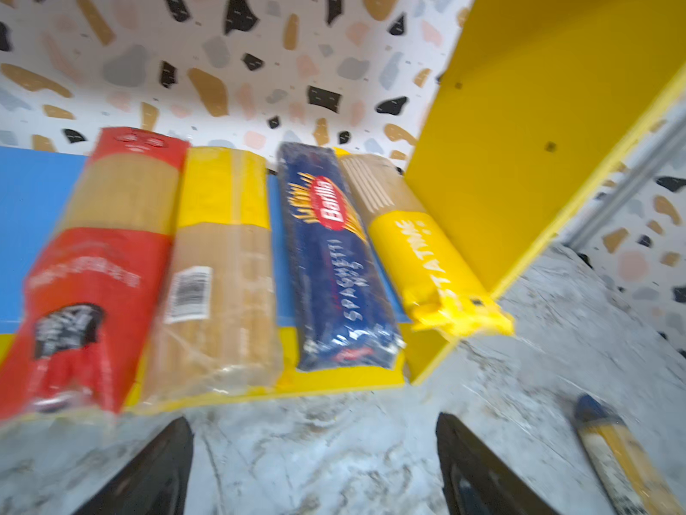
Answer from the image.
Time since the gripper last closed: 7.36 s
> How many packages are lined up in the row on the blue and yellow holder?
There are four packages in the row.
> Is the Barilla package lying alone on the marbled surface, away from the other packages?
No, it's beside others.
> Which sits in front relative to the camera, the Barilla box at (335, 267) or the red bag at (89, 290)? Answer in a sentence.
Between the Barilla box at (335, 267) and the red bag at (89, 290), the one closer to the camera is the red bag.
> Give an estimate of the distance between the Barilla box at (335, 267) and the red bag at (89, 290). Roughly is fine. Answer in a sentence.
As the crow flies, the Barilla box at (335, 267) to the red bag at (89, 290) is 143 millimeters.
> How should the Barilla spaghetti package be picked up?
Grip gently around the middle, without bending it.
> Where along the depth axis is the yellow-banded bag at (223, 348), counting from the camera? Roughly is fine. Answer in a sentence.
Seen from the camera, the yellow-banded bag at (223, 348) lies at a depth of 152 millimeters.
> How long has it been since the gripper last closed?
7.36 s
